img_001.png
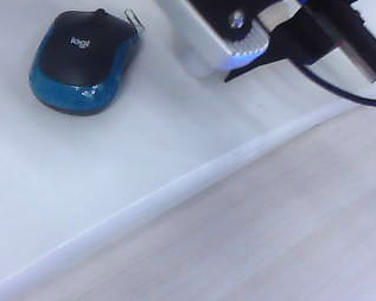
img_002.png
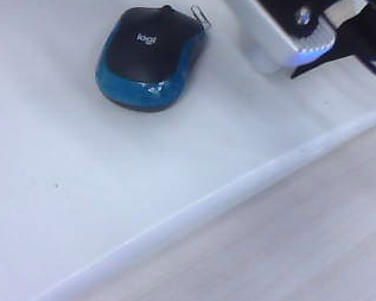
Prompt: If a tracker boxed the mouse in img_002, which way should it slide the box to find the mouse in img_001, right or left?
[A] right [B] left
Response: [B] left

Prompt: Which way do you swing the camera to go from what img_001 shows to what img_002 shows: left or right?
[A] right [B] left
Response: [B] left

